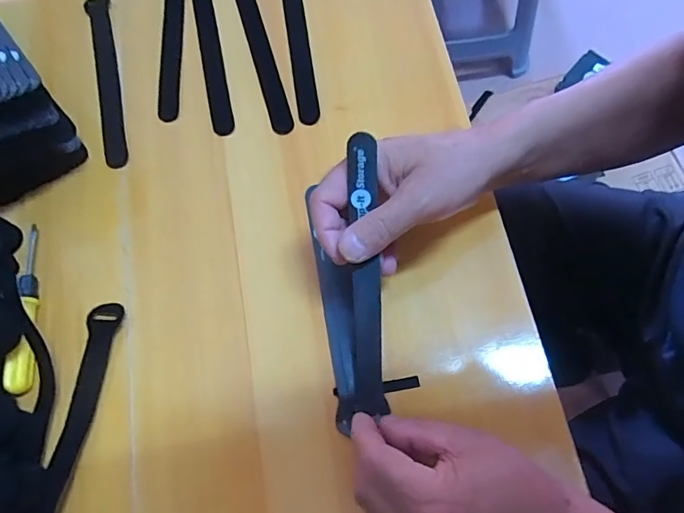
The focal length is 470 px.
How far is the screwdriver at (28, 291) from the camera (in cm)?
34.3
